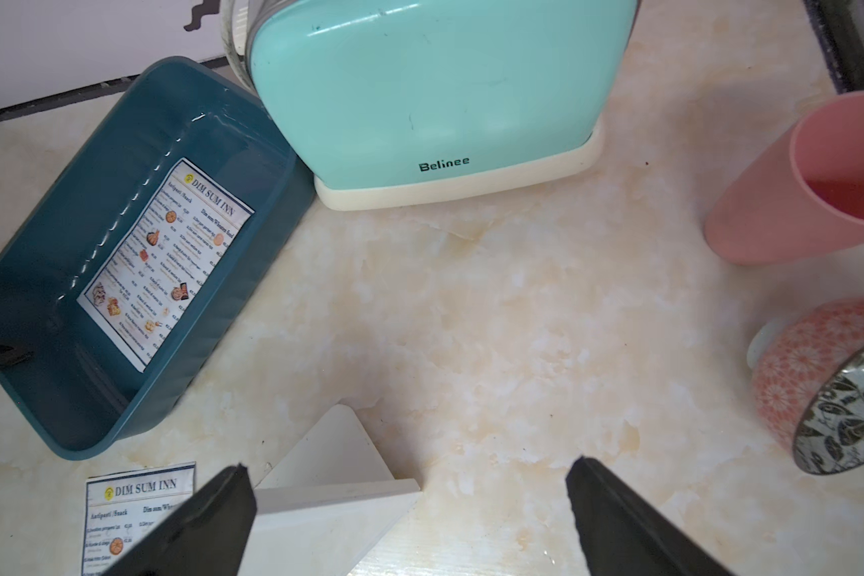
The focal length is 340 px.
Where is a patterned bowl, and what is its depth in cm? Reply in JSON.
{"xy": [803, 363], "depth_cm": 19.7}
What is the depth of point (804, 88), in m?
0.303
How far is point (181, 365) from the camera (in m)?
0.323
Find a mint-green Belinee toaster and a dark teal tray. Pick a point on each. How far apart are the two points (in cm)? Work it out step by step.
Mint-green Belinee toaster: pixel (428, 101), depth ≈ 23.5 cm
Dark teal tray: pixel (86, 399), depth ≈ 36.3 cm
Difference in the image plane ≈ 42.9 cm
Depth difference = 36.3 - 23.5 = 12.8 cm
Distance = √(difference in the image plane² + depth difference²) = √(42.9² + 12.8²) = 44.8 cm
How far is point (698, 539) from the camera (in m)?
0.251
